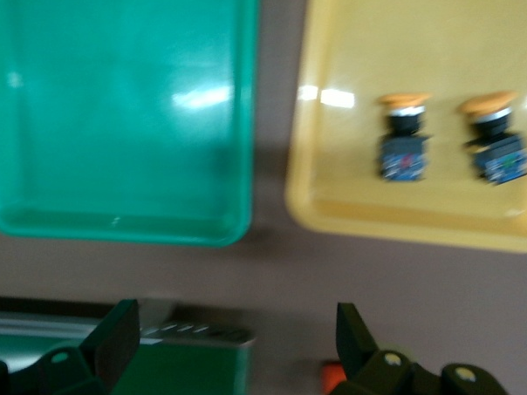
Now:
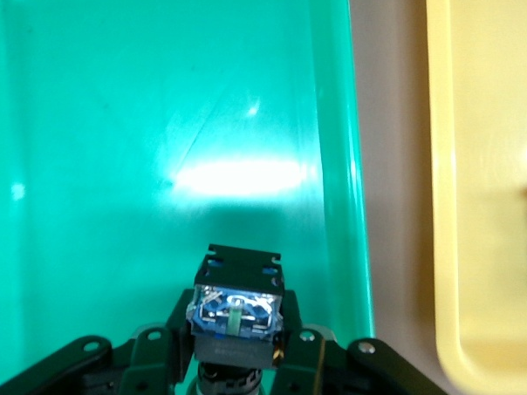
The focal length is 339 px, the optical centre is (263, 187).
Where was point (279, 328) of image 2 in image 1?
moved
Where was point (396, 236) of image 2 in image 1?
[280, 120]
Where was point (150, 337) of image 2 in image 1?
on the gripper
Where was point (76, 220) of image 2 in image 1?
[54, 79]
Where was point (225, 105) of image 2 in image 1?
[165, 3]
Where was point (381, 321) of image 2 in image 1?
[261, 178]
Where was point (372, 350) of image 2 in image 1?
on the gripper
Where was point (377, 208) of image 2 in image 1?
[269, 98]
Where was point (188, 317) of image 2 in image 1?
on the gripper
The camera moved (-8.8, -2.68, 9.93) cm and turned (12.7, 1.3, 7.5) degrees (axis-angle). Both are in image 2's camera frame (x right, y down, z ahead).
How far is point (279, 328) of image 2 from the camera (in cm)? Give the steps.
Same point in image 1: it moved, so can't triangulate
Depth by eye ≈ 12.6 cm
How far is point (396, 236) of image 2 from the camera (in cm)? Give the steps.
Same point in image 1: (280, 120)
Lens distortion: small
With the camera's turn undone = (280, 120) rotated by (-12.7, -1.3, -7.5) degrees = (268, 195)
Shift in x = 268 − 396 = -128 px
Pixels from centre = 268 − 263 = 5 px
Depth = (focal length × move right − pixels from centre × move ahead) / shift = (339 × (-8.8) − 5 × 9.93) / (-128) = (-2983.2 − 49.65) / (-128) = -3032.85 / (-128) = 23.7 cm
